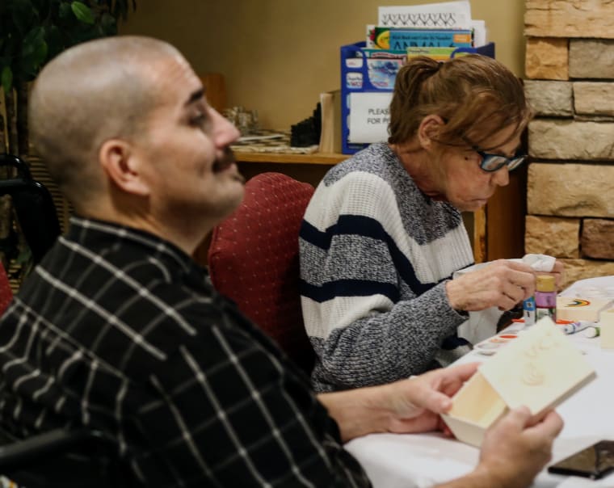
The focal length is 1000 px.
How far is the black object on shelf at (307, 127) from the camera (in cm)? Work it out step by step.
Opposite edges: (317, 102), (317, 145)
Actual size ≈ 16.0 cm
Apparent size = 145 − 102 = 43 px
Distance from the camera = focal length × actual size ÷ apparent size = 1000 × 16.0 ÷ 43 = 372.1 cm
